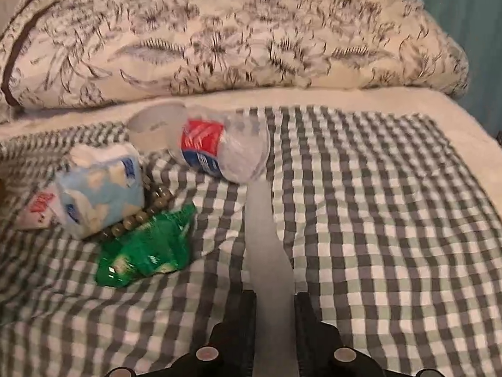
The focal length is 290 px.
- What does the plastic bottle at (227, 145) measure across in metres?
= 0.058
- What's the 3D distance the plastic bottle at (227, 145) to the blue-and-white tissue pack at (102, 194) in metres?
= 0.110
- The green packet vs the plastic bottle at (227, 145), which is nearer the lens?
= green packet
